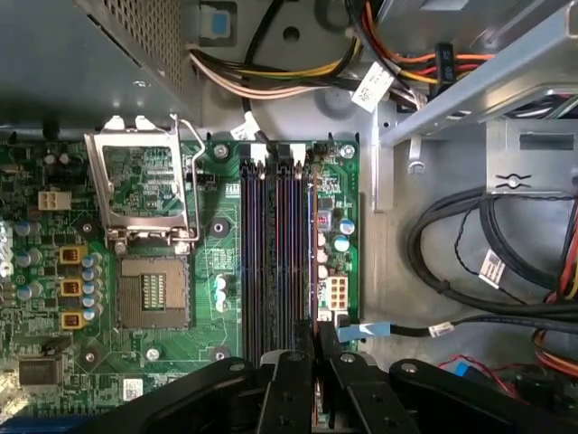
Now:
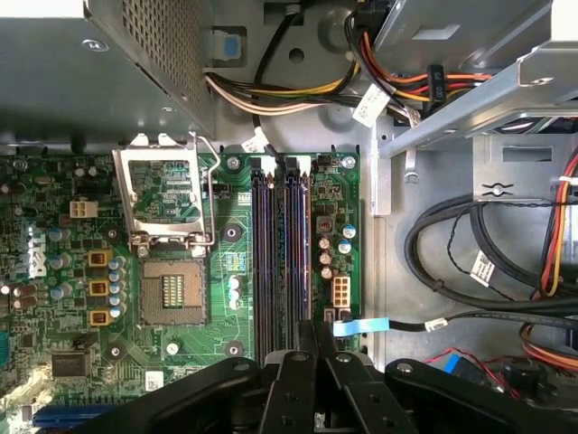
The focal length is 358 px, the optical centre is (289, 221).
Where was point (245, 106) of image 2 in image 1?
[234, 88]
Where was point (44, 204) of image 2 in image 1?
[12, 195]
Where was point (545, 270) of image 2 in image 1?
[564, 271]
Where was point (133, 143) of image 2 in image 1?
[107, 126]
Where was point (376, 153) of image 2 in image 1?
[377, 142]
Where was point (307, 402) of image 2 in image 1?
on the gripper
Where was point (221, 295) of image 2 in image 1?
[207, 296]
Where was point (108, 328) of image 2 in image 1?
[82, 332]
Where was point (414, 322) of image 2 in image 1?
[417, 326]
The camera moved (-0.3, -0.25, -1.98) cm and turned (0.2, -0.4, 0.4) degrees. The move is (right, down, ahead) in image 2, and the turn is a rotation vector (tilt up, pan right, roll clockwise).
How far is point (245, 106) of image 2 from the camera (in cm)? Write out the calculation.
In image 1: (234, 88)
Lens distortion: small
With the camera's turn undone = (234, 88) rotated by (-0.2, 0.4, -0.4) degrees = (236, 90)
Shift in y = 90 - 106 = -16 px
Pixels from centre = 90 - 221 = -131 px
Depth = (focal length * move down - pixels from centre * move ahead) / shift = (358 * (-0.25) - (-131) * (-1.98)) / (-16) = (-89.5 - 259.38) / (-16) = -348.88 / (-16) = 21.8 cm
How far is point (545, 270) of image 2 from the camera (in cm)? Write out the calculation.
In image 1: (564, 271)
Lens distortion: small
With the camera's turn undone = (564, 271) rotated by (-0.2, 0.4, -0.4) degrees = (568, 271)
Shift in x = 568 - 545 = 23 px
Pixels from centre = 568 - 289 = 279 px
Depth = (focal length * move right - pixels from centre * move ahead) / shift = (358 * (-0.3) - 279 * (-1.98)) / 23 = (-107.4 - (-552.42)) / 23 = 445.02 / 23 = 19.3 cm
